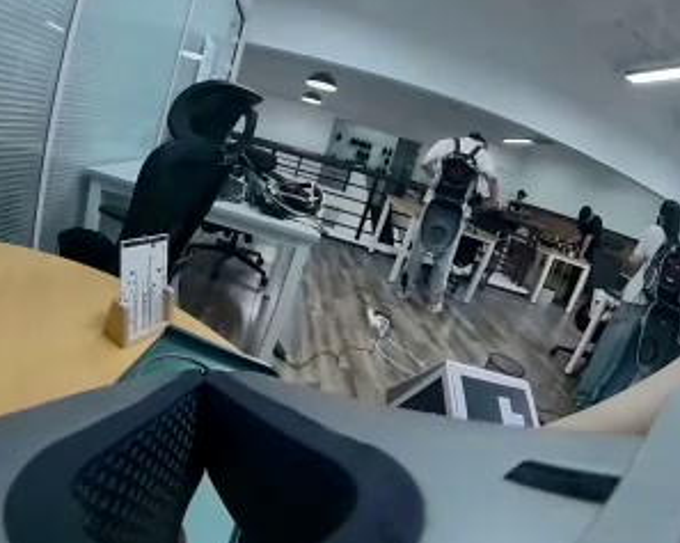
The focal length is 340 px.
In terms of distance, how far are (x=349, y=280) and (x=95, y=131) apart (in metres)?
2.760

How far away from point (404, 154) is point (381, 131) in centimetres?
43.4

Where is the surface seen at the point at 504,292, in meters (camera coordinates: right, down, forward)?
(2.431, 0.352, 5.353)

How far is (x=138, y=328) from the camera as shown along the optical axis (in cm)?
43.8

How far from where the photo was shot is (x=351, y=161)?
458.3 cm

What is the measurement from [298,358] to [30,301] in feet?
5.661

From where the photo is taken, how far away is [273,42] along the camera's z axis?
3.517 m

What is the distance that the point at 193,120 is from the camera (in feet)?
2.155

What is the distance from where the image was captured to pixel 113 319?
0.403 m

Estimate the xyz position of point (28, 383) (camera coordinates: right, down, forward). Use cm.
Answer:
(-31.8, 14.5, 27.7)

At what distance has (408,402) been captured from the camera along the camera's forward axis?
0.215 metres

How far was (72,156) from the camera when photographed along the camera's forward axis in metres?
1.002

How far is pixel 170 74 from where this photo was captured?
1.710 metres

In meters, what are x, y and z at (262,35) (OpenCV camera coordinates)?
(-0.766, -2.797, 3.460)

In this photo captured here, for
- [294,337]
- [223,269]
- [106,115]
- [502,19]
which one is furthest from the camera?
[502,19]

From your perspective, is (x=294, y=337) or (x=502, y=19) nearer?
(x=294, y=337)

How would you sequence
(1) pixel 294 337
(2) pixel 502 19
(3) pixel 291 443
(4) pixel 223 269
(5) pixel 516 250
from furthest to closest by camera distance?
(5) pixel 516 250 → (2) pixel 502 19 → (4) pixel 223 269 → (1) pixel 294 337 → (3) pixel 291 443

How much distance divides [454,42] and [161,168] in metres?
4.451

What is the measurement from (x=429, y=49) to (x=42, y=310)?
15.113 ft

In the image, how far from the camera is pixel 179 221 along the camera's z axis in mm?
750

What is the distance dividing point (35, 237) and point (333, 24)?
3996 millimetres

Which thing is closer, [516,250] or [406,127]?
[406,127]

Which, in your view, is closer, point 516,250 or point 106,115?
point 106,115
